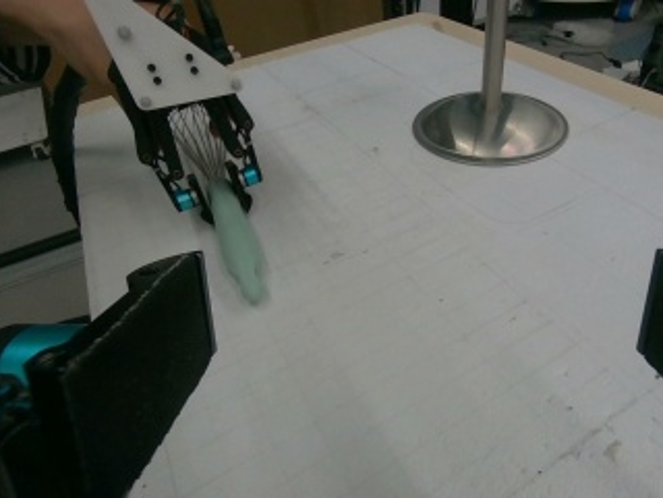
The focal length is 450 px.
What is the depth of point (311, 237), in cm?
33.6
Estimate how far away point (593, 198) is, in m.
0.342
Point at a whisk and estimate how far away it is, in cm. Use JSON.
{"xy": [202, 146], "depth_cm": 43.9}
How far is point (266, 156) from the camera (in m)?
0.432
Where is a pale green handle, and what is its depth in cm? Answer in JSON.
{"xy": [239, 239], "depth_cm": 31.3}
